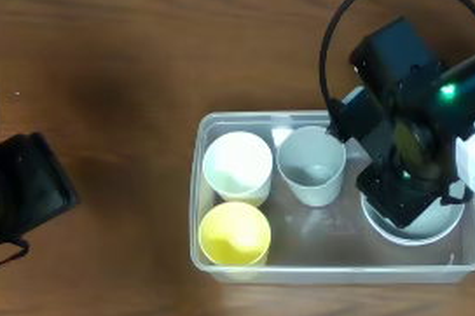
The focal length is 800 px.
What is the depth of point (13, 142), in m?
0.612
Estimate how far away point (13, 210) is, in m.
0.590
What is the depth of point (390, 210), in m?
0.727
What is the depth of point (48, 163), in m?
0.634
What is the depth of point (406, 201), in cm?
73.1
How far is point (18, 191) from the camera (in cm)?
60.2
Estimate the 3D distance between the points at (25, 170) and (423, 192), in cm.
33.6
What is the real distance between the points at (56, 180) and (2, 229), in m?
0.062
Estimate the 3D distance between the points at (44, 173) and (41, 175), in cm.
0.3
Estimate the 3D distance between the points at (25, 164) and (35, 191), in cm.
2.2
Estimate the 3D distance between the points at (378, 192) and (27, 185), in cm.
30.1
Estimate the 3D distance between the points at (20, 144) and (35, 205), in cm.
4.8
